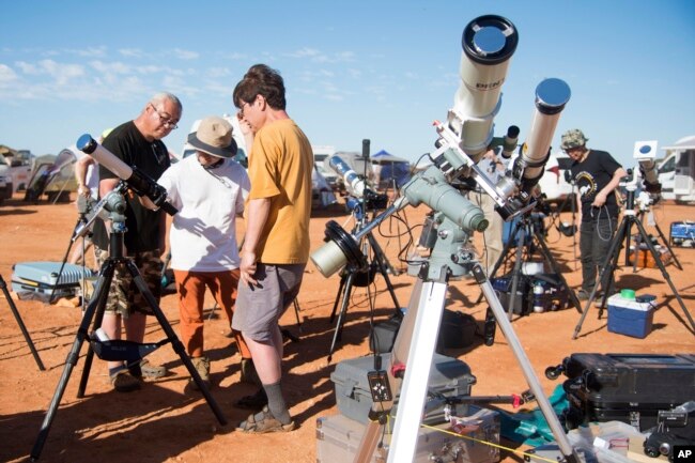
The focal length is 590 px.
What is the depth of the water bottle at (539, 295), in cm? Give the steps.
Endpoints: (538, 281), (538, 313)
Real size ≈ 38.1 cm
Apparent size = 313 − 281 = 32 px
Distance from the camera = focal length × real size ÷ apparent size = 590 × 38.1 ÷ 32 = 702.5 cm
